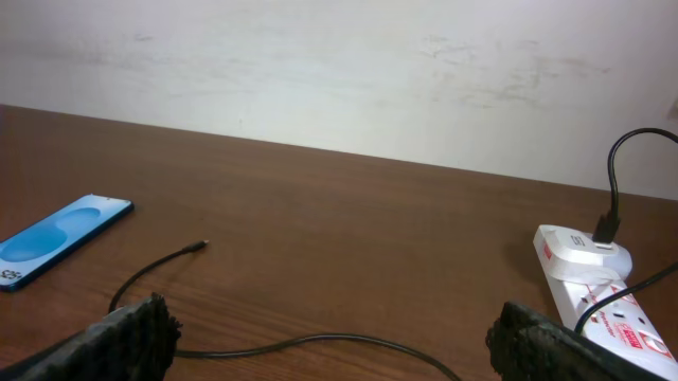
Operator: Quick one: lateral offset from the jaws to the phone?
Robot: 31.4 cm to the left.
Operator: Is the gripper going to be short of the phone even after moving 40 cm in the direction it points?
Robot: No.
